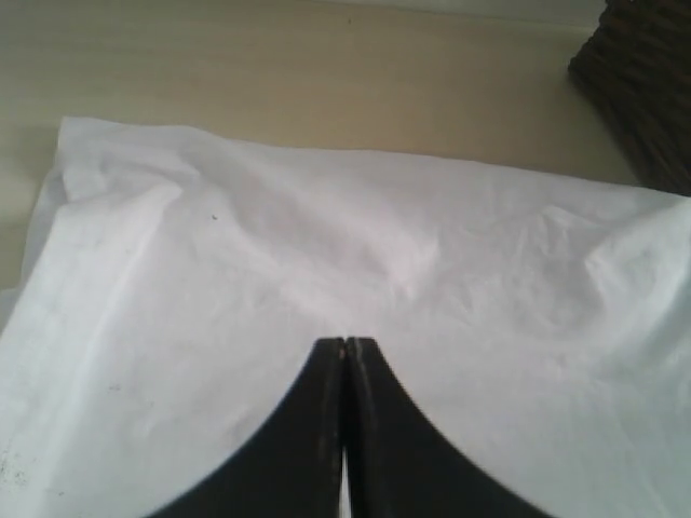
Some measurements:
**Question:** How much depth separates the surface at (x=412, y=460) from the surface at (x=615, y=358)? No need to be exact.
**Answer:** Looks like 9 inches.

**Question:** Judge whether the surface at (x=587, y=212) lies more than 20 inches away from the camera.
**Answer:** No

**Question:** The surface at (x=85, y=498) is how far from the camera? No need to be exact.
**Answer:** It's 9 inches away.

**Question:** I need to know: is the surface at (x=30, y=116) nearer the camera than the surface at (x=482, y=130) is?
**Answer:** Yes

